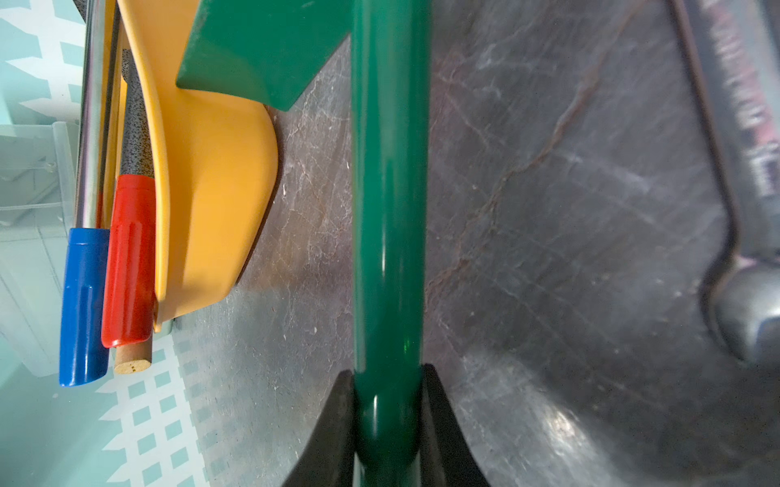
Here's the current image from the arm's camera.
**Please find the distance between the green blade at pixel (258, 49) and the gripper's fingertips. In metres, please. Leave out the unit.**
0.147

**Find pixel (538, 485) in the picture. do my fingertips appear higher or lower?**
higher

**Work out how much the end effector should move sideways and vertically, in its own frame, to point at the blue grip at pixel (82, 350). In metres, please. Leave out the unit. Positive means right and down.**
(-0.226, 0.076)

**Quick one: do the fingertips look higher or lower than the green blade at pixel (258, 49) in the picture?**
lower

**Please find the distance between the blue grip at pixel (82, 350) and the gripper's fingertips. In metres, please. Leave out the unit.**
0.252

